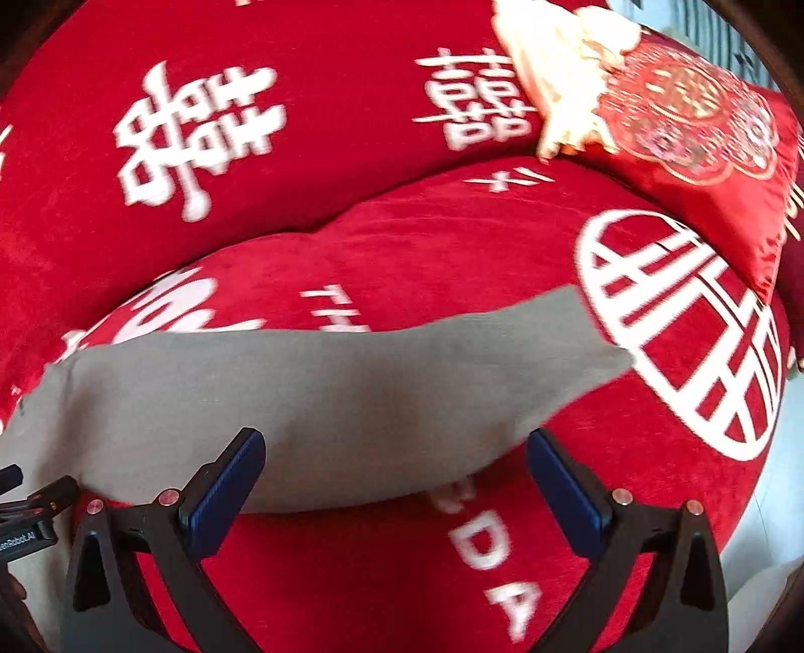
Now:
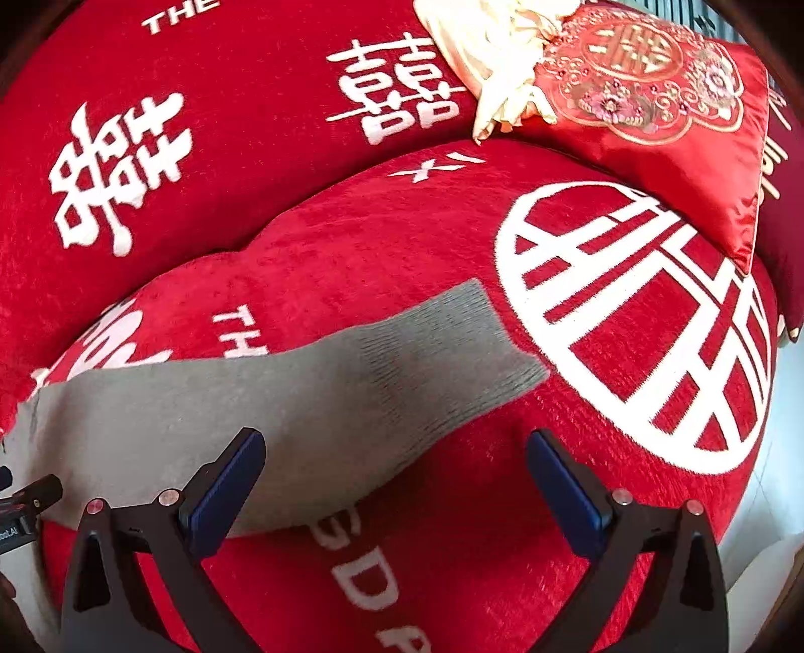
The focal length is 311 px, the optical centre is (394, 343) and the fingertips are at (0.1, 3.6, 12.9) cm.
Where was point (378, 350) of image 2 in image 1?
[490, 337]
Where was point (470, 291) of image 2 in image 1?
[568, 294]
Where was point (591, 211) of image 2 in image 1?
[647, 238]
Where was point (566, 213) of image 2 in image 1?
[629, 238]
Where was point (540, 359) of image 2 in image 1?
[625, 352]
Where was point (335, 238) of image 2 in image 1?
[431, 233]
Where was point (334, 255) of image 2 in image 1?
[434, 248]
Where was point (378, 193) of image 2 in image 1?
[464, 197]
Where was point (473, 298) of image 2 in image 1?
[569, 300]
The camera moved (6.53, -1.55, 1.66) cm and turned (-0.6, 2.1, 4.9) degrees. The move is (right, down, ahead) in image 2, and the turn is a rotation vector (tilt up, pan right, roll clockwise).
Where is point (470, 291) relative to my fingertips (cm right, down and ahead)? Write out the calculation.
Match in image 1: (568, 294)
Lens distortion: too large to triangulate
Depth by eye: about 18.6 cm
Right of the camera: about 4.7 cm
Down from the camera: about -3.2 cm
Offset = (right, down, depth) - fingertips = (4.7, -3.2, 18.6) - (0.1, 3.6, 12.9) = (4.6, -6.8, 5.7) cm
Is that point where the fingertips would close? no
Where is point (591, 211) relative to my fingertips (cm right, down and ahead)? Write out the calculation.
Match in image 1: (647, 238)
Lens distortion: too large to triangulate
Depth by eye: about 22.4 cm
Right of the camera: about 18.1 cm
Down from the camera: about -12.2 cm
Offset = (right, down, depth) - fingertips = (18.1, -12.2, 22.4) - (0.1, 3.6, 12.9) = (18.0, -15.8, 9.5) cm
Is that point where the fingertips would close? no
